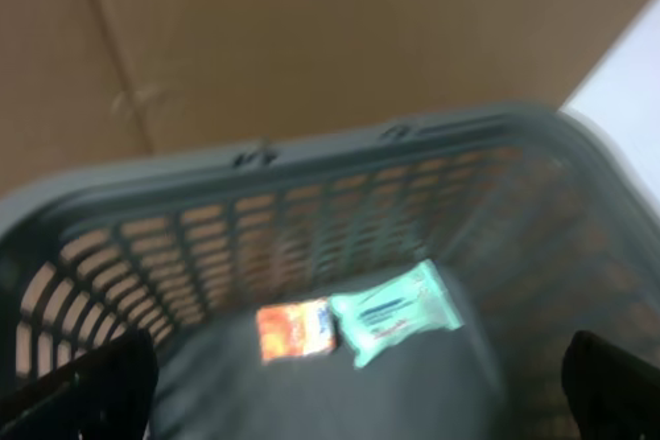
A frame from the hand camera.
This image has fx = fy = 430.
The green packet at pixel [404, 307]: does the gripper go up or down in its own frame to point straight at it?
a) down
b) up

a

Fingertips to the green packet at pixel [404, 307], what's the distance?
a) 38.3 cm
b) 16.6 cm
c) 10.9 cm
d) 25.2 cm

a

